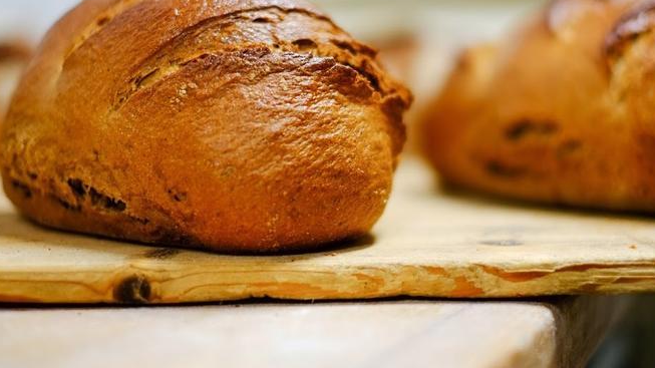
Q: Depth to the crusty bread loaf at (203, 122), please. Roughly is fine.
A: Roughly 57 cm.
